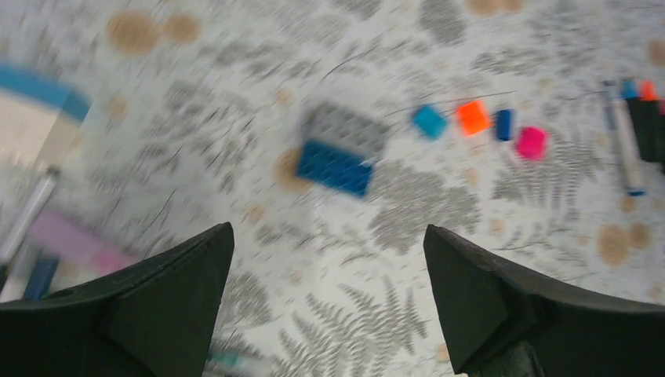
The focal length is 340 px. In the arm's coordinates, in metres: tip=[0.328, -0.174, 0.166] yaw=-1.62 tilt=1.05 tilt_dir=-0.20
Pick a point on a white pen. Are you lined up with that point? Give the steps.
White pen: pixel (619, 121)
Where the gripper would land, going straight down: (288, 239)
Offset right in the image ≈ 0.379 m
Offset up in the image ≈ 0.138 m
Image right, in the arm's axes = (cos(yaw), sin(yaw)) = (cos(-1.62), sin(-1.62)) = (-0.049, -0.999)
Image up, in the arm's axes = (-sin(yaw), cos(yaw)) = (0.999, -0.049)
Move = offset right × image right + offset up × image up = 0.379 × (-0.049, -0.999) + 0.138 × (0.999, -0.049) = (0.119, -0.385) m
New position = tip + move = (0.328, -0.174) + (0.119, -0.385) = (0.447, -0.559) m
Length of the move = √(0.119² + (-0.385)²) = 0.403 m
Lined up (within 0.02 m)? 0.403 ≥ 0.02, so no
